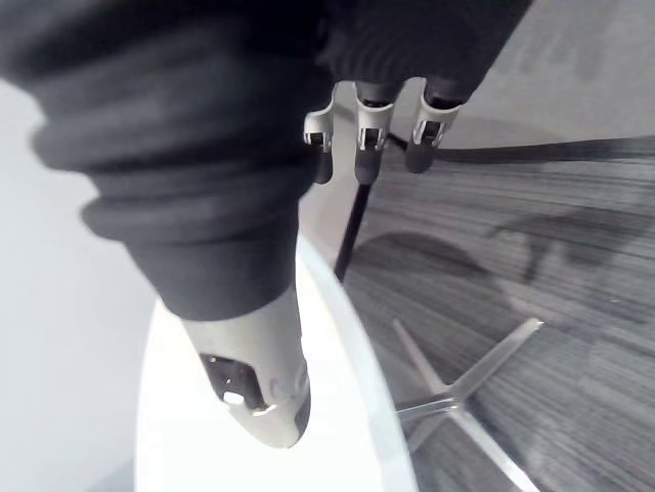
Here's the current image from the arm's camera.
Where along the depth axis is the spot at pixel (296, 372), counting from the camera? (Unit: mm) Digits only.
77
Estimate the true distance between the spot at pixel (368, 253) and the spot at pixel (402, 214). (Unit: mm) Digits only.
151
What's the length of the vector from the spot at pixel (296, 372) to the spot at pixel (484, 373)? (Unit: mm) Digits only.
635
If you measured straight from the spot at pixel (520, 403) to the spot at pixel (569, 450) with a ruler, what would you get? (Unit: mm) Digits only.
92
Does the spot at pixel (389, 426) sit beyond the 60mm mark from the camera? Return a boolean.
True
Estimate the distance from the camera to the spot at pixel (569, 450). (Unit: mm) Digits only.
499
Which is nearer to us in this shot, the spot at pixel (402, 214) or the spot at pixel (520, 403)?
spot at pixel (520, 403)
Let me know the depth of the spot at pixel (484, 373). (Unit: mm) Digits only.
588
